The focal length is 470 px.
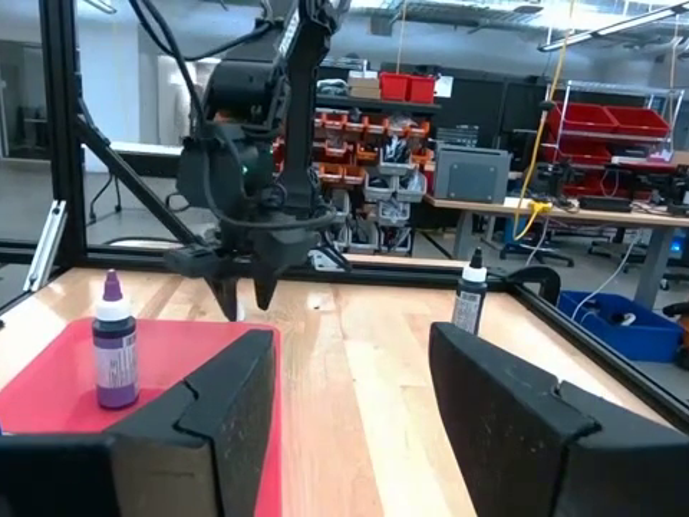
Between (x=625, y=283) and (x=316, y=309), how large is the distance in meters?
3.218

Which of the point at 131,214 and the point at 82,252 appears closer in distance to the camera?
the point at 82,252

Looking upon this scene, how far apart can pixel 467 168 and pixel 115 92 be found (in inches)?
142.45

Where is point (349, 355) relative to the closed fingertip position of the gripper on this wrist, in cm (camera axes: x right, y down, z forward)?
(0.3, 9.3, 42.9)

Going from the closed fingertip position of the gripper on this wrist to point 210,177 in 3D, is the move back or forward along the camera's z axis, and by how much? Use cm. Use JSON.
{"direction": "forward", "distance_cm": 29.2}

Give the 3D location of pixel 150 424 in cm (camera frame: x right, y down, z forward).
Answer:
(-2.5, 2.1, 5.8)

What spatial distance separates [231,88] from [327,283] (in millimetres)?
400

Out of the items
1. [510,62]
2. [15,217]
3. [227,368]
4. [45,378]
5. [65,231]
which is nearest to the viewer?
[227,368]

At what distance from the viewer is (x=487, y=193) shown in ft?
7.004

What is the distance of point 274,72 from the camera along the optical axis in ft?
1.504

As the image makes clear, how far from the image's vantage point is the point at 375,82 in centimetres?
222.3

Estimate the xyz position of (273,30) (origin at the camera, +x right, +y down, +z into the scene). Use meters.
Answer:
(-0.081, -0.257, 0.520)

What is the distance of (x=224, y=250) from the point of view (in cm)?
46.9

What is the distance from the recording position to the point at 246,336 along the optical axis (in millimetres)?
93

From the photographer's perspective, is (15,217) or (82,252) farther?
(15,217)

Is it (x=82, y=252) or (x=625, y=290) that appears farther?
(x=625, y=290)

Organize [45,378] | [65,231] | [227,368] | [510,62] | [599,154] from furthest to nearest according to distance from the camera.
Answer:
1. [510,62]
2. [599,154]
3. [65,231]
4. [45,378]
5. [227,368]

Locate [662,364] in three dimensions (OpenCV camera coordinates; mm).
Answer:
(1516, 506, 2345)

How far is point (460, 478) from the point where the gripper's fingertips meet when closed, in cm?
30.7

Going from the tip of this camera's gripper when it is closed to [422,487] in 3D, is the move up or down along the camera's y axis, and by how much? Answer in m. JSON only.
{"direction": "down", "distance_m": 0.151}

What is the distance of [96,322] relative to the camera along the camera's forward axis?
365 mm

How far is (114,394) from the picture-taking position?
1.248 ft

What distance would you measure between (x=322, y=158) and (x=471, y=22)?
2.897m

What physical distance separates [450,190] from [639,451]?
7.010 ft

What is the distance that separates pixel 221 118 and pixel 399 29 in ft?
13.964

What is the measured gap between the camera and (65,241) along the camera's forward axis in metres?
0.684

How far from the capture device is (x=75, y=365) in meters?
0.378
